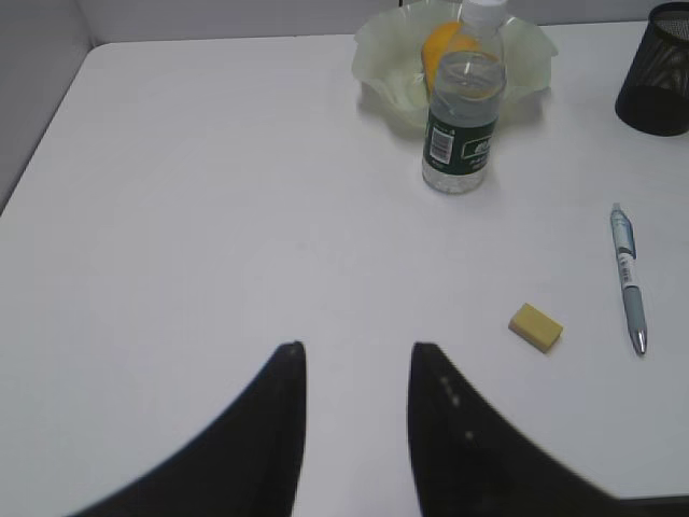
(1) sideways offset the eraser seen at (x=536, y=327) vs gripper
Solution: 13.4 centimetres to the right.
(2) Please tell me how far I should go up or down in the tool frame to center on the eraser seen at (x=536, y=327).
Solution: 12.2 centimetres down.
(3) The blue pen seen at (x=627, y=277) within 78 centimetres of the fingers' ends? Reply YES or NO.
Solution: YES.
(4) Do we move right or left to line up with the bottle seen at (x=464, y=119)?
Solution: Right.
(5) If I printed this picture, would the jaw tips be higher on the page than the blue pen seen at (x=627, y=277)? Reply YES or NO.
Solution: NO.
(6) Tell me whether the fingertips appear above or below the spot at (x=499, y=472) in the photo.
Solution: Above.
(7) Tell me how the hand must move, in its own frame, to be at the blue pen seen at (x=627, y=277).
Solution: 21.5 centimetres to the right, 10.0 centimetres down, 27.9 centimetres forward.
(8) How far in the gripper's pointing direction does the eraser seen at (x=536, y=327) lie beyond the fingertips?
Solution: About 23.8 centimetres.
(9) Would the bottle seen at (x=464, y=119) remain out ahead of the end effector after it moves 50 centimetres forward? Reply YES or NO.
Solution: NO.
